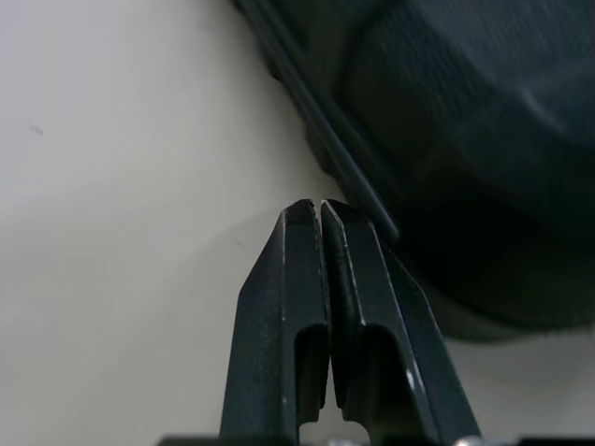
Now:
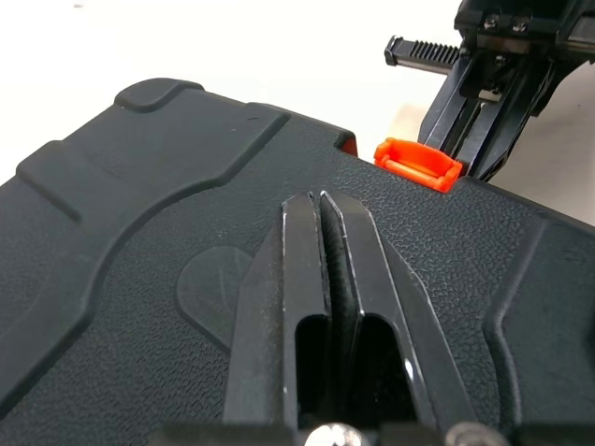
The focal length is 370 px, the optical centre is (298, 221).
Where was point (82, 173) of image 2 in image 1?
out of view
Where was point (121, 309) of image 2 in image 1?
out of view
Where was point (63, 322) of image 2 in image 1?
out of view
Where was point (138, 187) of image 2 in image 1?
out of view
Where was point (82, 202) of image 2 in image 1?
out of view
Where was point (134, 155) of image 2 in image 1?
out of view
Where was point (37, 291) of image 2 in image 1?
out of view
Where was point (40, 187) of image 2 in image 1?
out of view
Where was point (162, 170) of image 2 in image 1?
out of view
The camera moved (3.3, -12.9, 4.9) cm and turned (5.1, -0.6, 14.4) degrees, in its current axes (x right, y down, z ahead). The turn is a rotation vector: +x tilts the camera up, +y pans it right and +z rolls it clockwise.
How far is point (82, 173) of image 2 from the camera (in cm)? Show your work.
In image 1: out of view, so can't triangulate
Estimated depth ≈ 15.6 cm
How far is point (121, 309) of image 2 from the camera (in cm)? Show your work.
In image 1: out of view, so can't triangulate
Estimated depth ≈ 10.6 cm
